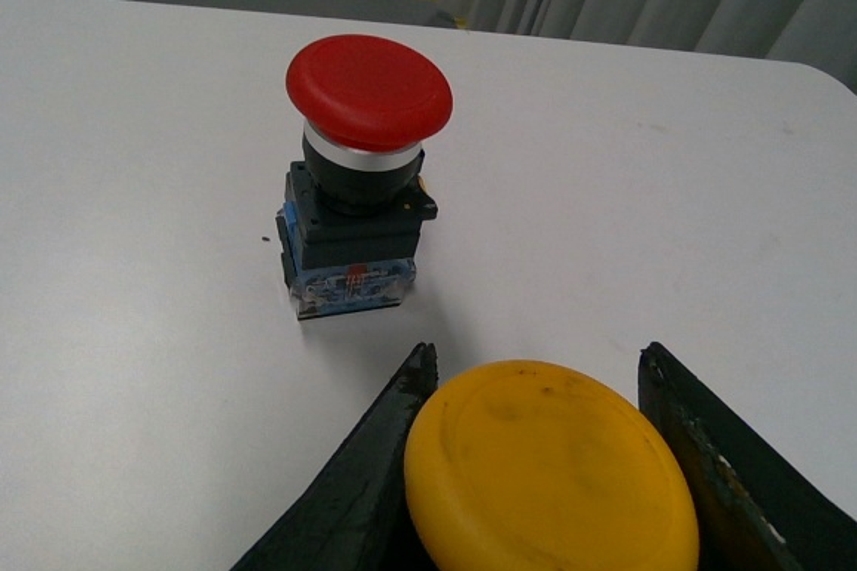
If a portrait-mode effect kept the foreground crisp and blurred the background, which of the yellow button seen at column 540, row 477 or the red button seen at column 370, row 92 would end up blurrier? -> the red button
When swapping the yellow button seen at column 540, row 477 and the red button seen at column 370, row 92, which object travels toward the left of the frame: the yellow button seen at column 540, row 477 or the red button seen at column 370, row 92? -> the yellow button
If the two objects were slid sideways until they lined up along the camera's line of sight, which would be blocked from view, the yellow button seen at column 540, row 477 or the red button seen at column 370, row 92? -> the red button
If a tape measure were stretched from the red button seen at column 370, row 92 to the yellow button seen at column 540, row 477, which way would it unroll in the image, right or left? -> right
